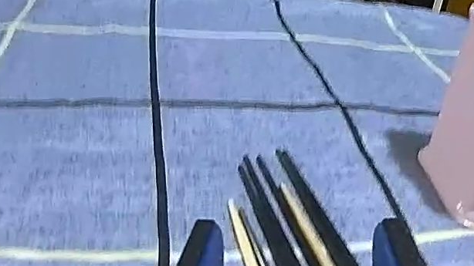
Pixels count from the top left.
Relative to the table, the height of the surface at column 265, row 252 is 0.000 m.
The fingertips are 0.125 m off the table.
